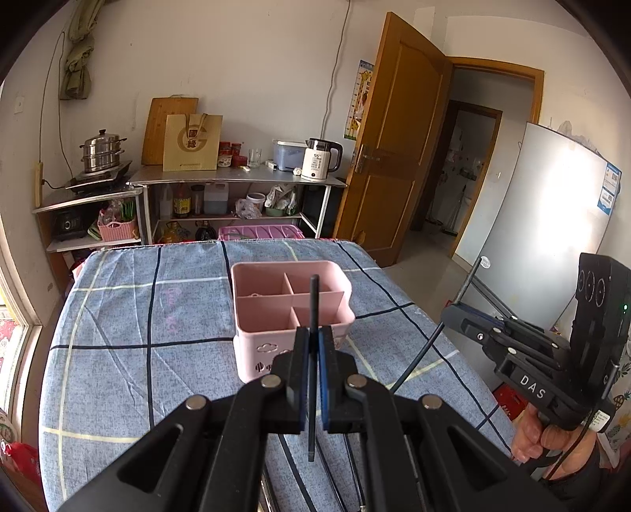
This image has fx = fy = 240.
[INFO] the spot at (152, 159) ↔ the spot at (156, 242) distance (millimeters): 519
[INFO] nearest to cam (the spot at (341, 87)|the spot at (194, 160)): spot at (194, 160)
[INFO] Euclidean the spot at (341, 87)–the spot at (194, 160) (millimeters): 1159
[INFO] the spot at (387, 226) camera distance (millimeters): 1819
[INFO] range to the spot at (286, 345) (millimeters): 282
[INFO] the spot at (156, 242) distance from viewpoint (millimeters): 1224
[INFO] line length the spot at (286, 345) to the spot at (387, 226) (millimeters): 1716
